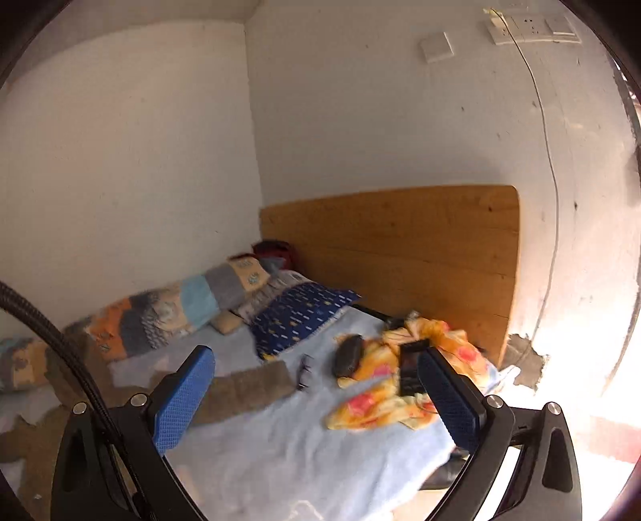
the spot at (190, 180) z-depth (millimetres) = 1161
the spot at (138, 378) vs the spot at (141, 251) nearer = spot at (138, 378)
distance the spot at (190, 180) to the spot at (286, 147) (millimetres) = 556
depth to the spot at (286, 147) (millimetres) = 1128
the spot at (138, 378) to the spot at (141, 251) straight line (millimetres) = 741
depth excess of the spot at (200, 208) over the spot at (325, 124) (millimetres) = 343
